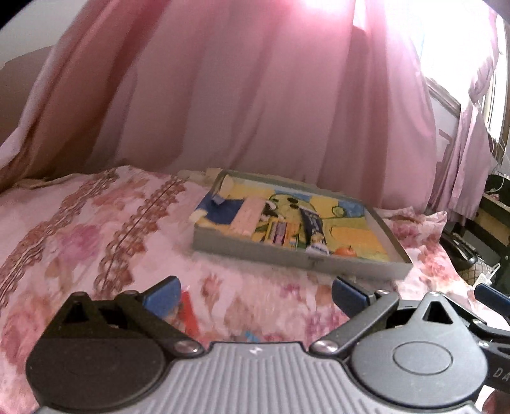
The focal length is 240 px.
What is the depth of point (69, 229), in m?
0.279
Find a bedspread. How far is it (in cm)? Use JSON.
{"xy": [96, 229], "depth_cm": 26.7}
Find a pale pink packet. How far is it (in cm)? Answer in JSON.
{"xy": [247, 218], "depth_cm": 35.8}
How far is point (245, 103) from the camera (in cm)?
53.8
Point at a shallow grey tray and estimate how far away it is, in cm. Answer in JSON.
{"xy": [287, 260], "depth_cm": 31.6}
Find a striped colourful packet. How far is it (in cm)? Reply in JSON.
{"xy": [280, 234], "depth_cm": 36.9}
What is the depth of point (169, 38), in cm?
35.6
